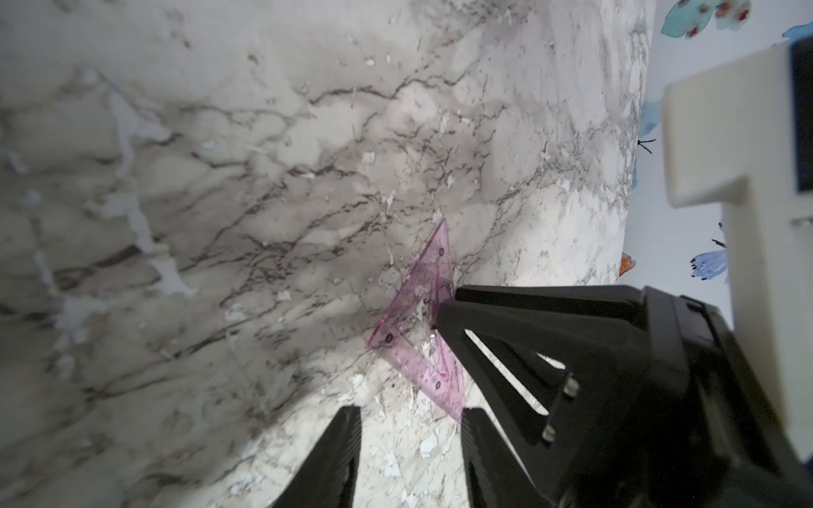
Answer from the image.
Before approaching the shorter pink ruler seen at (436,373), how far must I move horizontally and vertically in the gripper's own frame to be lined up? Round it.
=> You'd move 1 centimetre to the right and 4 centimetres down.
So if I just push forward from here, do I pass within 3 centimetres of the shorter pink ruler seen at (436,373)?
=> no
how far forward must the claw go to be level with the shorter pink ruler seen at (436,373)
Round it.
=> 5 centimetres in the pointing direction.
